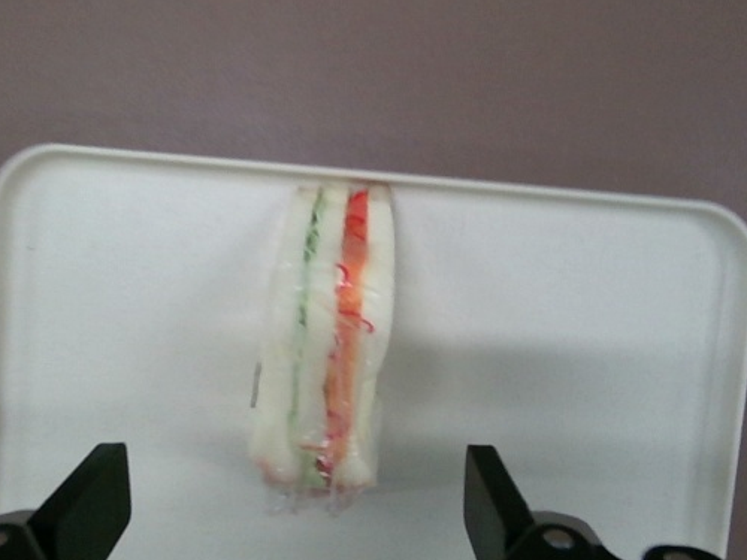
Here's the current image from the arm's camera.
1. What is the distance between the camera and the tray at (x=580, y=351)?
294 millimetres
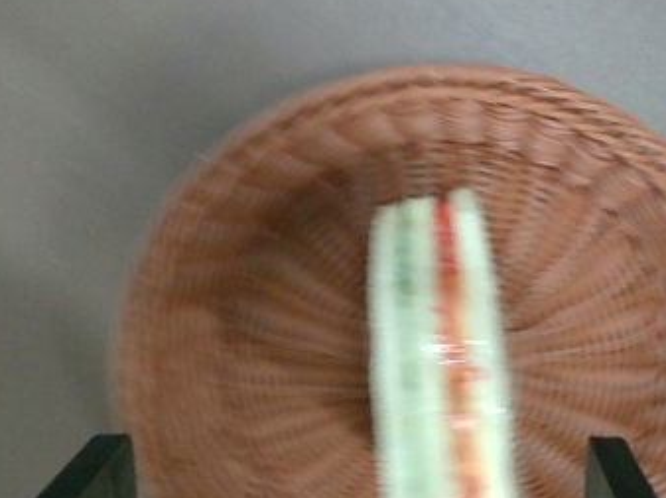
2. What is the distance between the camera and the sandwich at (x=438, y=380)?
293 millimetres
